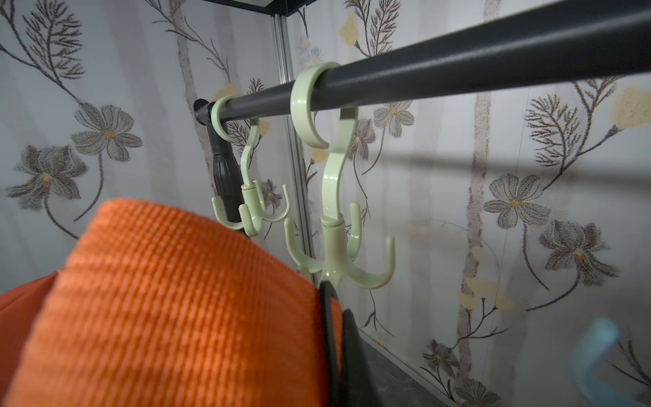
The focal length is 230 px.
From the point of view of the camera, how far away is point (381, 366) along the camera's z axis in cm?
68.6

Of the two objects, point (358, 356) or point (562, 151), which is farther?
point (562, 151)

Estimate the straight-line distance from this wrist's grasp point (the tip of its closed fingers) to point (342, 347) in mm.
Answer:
22

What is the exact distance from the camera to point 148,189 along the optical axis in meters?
0.554

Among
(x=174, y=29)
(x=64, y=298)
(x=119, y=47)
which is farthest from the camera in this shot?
(x=174, y=29)

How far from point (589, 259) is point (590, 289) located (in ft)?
0.165

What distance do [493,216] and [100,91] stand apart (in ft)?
2.711

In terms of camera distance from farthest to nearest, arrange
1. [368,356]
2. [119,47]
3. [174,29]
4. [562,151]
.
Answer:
[368,356]
[174,29]
[119,47]
[562,151]

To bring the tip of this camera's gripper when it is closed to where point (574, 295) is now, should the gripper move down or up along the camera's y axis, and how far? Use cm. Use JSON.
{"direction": "down", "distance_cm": 10.6}

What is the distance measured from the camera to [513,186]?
0.410 m

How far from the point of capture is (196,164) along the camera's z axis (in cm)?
61.8

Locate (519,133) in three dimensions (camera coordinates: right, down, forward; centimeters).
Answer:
(31.9, -10.1, 38.6)

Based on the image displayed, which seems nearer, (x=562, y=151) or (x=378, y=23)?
(x=562, y=151)

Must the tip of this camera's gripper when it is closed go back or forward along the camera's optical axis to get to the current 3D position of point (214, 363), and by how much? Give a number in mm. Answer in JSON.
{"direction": "back", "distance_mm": 42}

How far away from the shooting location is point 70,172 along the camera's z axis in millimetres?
463

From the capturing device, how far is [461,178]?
18.41 inches

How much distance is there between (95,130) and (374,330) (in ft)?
2.928

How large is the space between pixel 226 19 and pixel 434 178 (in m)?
0.651

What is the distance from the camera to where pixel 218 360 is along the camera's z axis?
53mm

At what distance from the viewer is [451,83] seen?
0.084 meters

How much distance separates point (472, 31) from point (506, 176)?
1.416 feet

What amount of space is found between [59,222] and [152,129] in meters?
0.250

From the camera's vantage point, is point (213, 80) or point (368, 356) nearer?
point (213, 80)

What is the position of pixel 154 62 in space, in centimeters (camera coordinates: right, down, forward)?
(-40.0, -28.6, 52.1)

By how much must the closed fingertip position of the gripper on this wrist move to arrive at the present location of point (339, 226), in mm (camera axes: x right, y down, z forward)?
(6, -33, 54)

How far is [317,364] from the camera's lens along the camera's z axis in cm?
6.8

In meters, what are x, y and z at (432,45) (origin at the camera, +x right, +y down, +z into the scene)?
(0.038, -0.053, 0.086)
